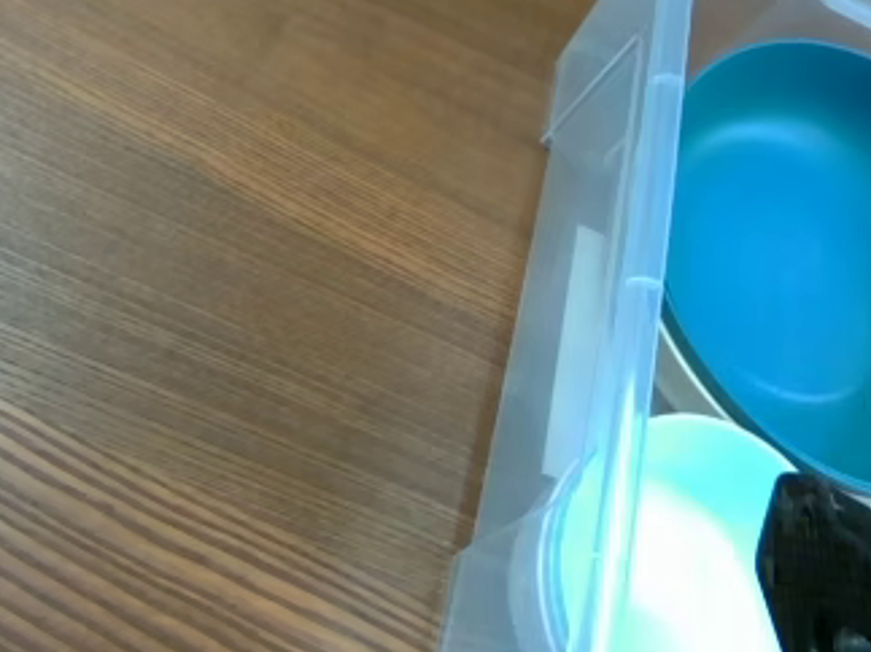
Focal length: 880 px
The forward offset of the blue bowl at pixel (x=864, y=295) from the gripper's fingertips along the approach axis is 11.4 inches.
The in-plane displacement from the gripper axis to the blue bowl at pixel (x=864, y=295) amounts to 9.9 inches right and 6.0 inches down.
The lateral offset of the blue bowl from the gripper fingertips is 9.9 inches right.
